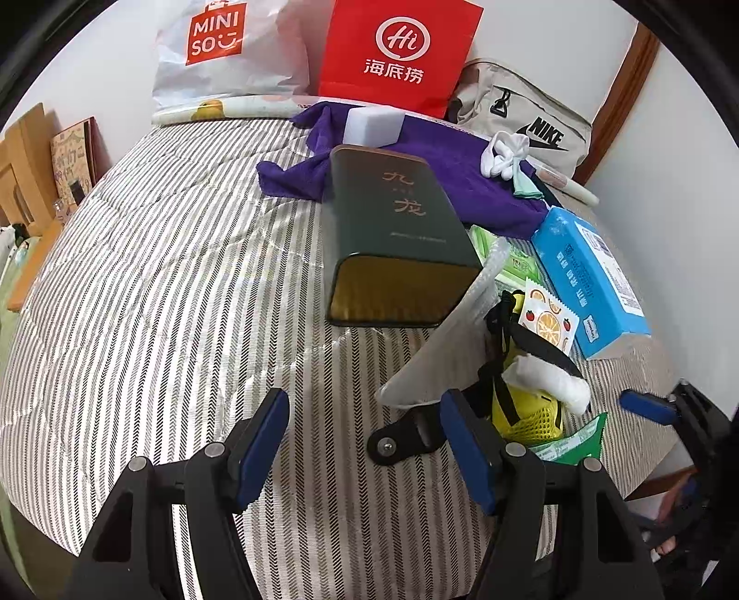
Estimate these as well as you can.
From where the picture was taken, point (x=374, y=435) is about 14.2 centimetres away.
In the comparison between point (x=448, y=483) and point (x=164, y=450), the closer to the camera is point (x=164, y=450).
The direct distance between point (x=164, y=450) and point (x=412, y=206) works out to 19.1 centimetres.
As for point (x=407, y=242) and point (x=259, y=337), the farther away is point (x=259, y=337).
The estimated distance from point (x=407, y=242) to point (x=252, y=291) is 10.2 centimetres.
Looking through the camera, point (x=412, y=206) is about 14.9 centimetres away.
From the look of it, point (x=252, y=291) is 17.2 centimetres from the camera.
